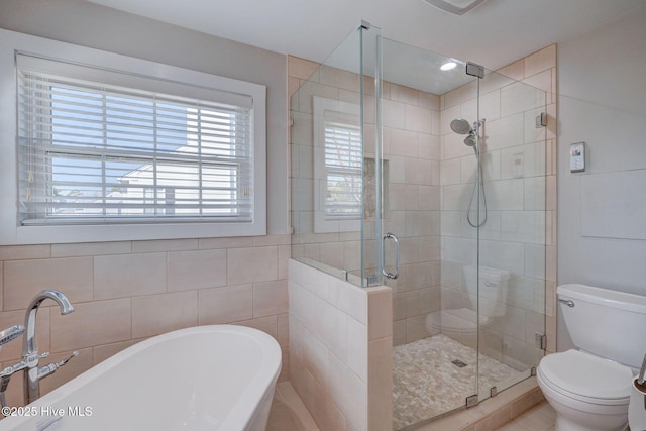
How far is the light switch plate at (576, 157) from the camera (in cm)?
188.6
